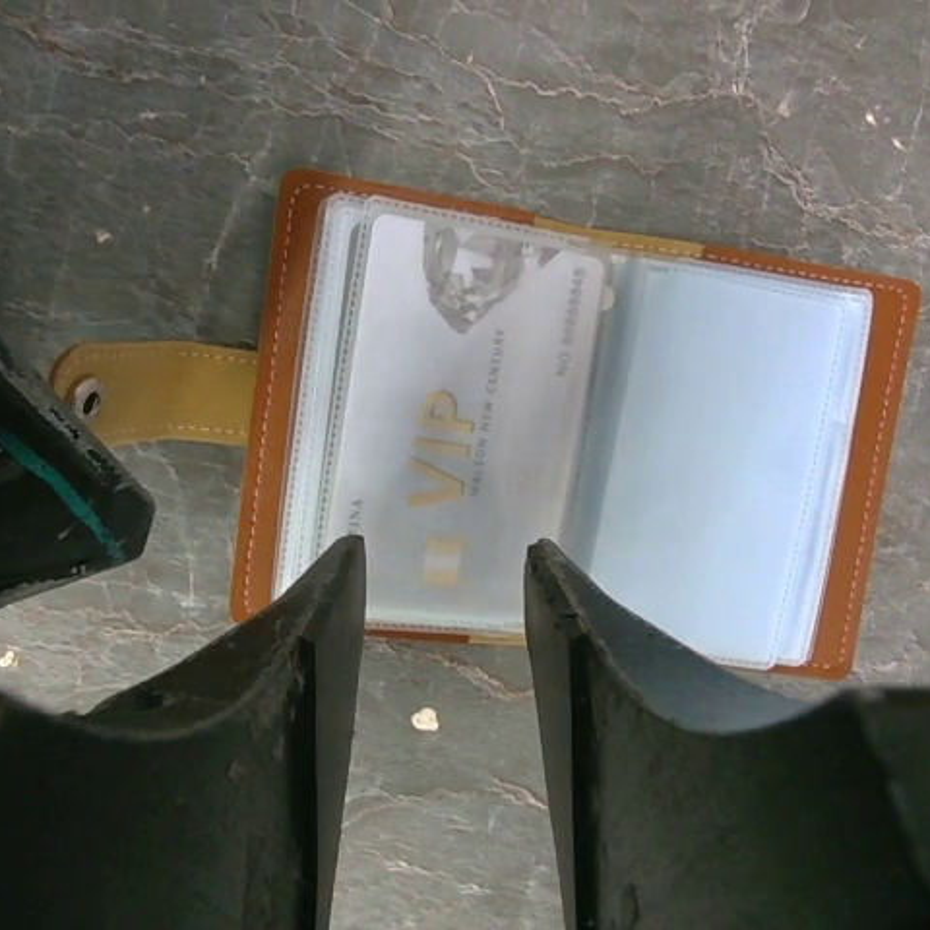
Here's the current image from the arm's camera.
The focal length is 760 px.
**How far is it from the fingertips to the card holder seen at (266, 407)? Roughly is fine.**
0.05 m

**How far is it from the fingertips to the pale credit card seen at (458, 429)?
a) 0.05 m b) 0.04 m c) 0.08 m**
b) 0.04 m

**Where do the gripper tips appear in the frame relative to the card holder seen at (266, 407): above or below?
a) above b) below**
b) below

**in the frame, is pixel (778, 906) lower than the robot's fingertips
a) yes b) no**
a) yes

